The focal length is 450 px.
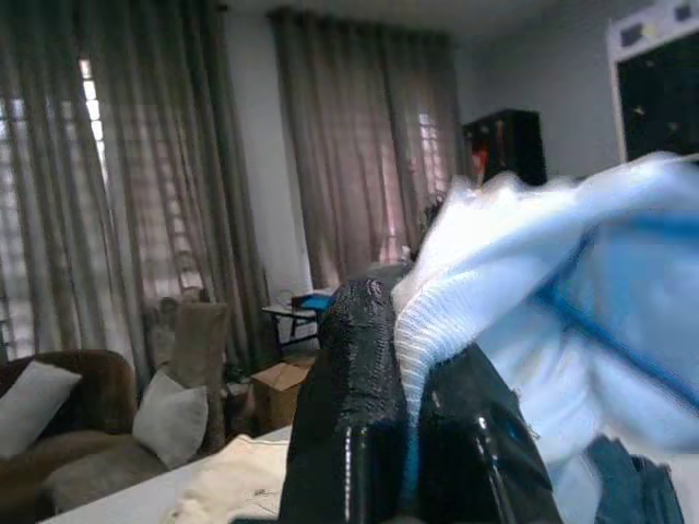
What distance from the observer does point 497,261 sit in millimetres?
82

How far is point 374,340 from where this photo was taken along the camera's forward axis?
6.5cm

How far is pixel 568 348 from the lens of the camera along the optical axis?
0.116 meters

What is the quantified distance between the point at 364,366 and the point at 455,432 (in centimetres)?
1.5

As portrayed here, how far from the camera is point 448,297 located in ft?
0.238

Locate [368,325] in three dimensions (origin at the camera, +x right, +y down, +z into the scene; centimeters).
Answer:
(0.2, 1.0, 6.7)

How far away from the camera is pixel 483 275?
78 millimetres

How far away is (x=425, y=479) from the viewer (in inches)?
2.41

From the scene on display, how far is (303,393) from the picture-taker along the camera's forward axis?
0.069 metres

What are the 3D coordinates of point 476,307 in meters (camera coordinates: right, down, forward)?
(0.021, 0.008, 0.075)

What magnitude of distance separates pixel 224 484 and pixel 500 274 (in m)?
0.596

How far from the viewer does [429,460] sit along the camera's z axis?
60 mm

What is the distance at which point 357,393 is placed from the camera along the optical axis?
59 millimetres

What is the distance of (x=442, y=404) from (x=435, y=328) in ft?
0.041

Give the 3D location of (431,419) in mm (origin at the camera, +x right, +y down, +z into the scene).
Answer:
(11, 21, 59)
